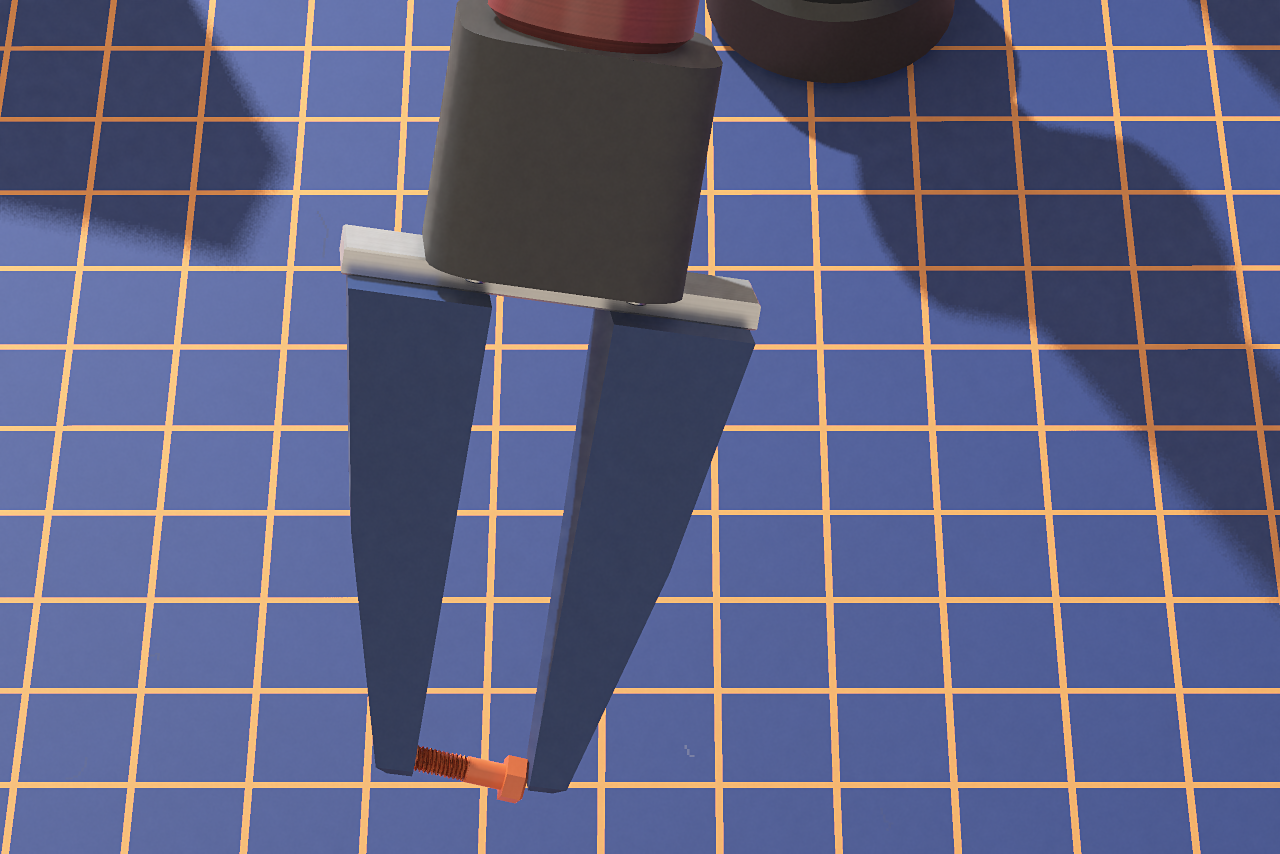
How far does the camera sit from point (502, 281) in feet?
2.702

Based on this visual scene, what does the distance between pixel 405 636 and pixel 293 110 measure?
0.448 metres

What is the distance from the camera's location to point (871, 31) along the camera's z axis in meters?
1.263

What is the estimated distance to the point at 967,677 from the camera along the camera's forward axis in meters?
1.127

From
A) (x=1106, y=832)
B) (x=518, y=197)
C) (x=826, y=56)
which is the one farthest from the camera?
(x=826, y=56)

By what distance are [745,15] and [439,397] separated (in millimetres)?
460

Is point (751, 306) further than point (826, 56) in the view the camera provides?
No

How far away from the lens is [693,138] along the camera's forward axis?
82.1cm

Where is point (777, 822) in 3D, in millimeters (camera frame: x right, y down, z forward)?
(38, 109, 1095)

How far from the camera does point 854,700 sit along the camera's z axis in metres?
1.122

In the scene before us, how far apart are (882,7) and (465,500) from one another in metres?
0.220

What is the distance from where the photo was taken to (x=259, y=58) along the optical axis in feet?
4.238

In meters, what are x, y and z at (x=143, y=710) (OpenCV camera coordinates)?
(-0.140, 0.080, 1.120)

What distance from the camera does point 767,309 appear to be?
1.219 metres

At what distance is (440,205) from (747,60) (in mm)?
477

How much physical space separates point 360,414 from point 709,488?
0.347m

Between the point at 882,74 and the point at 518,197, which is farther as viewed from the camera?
the point at 882,74

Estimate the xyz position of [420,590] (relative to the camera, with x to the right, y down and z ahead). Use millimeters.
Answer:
(-47, 35, 854)

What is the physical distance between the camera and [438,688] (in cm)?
112.5

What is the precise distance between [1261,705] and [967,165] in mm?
225

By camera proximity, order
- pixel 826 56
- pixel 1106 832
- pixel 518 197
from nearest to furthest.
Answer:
pixel 518 197, pixel 1106 832, pixel 826 56

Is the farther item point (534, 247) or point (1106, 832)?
point (1106, 832)

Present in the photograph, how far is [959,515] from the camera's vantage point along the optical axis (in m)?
1.166
